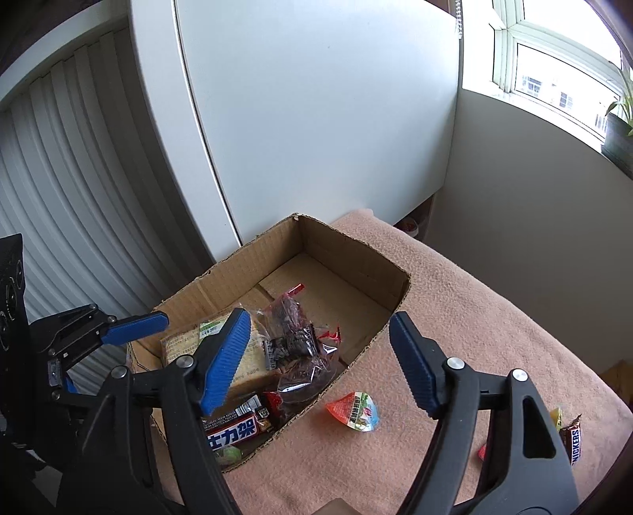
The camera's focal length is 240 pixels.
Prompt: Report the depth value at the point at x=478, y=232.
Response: 0.626 m.

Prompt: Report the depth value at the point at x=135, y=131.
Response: 0.226 m.

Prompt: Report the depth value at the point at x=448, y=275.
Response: 0.277 m.

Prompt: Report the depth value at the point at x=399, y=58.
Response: 0.290 m.

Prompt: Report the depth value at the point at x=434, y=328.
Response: 0.233 m.

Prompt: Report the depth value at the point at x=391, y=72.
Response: 0.298 m.

